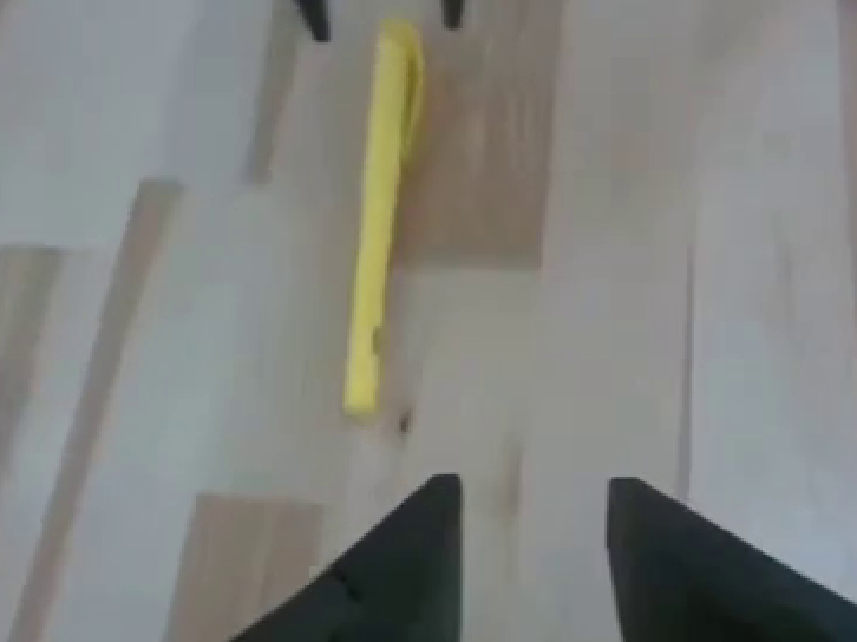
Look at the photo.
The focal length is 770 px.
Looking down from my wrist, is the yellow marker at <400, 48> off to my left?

Yes

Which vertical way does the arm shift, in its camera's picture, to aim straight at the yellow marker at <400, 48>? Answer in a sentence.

To line up on the yellow marker at <400, 48>, the camera view shows the gripper should go up.

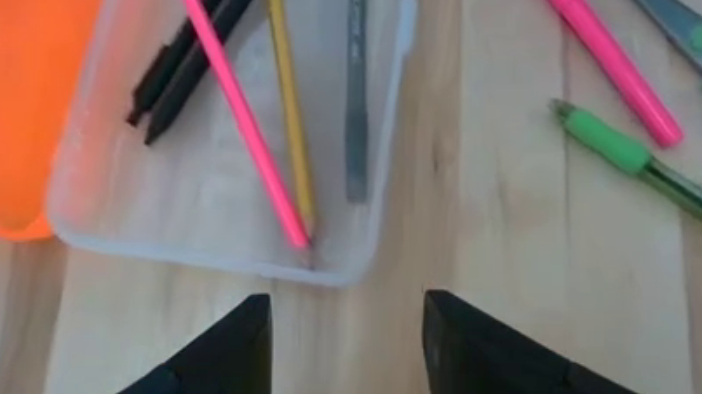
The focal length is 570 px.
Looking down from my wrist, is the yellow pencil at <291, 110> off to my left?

Yes

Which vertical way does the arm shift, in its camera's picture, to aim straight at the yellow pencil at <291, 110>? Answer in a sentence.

To line up on the yellow pencil at <291, 110>, the camera view shows the gripper should go up.

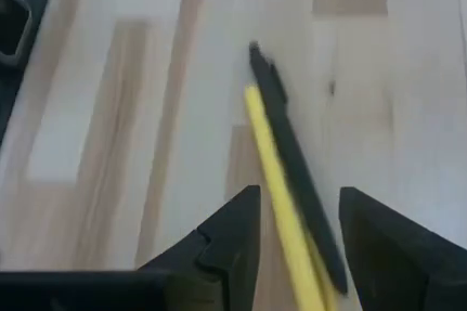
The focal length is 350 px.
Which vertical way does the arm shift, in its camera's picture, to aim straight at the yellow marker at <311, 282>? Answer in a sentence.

To line up on the yellow marker at <311, 282>, the camera view shows the gripper should go down.

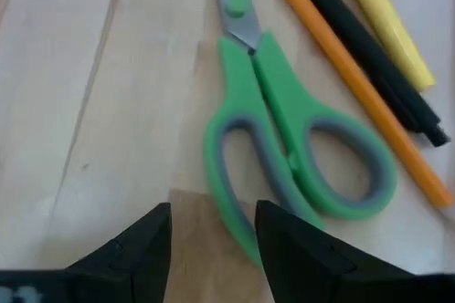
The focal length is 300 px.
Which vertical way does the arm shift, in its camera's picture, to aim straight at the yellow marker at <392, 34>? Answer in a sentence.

To line up on the yellow marker at <392, 34>, the camera view shows the gripper should go up.

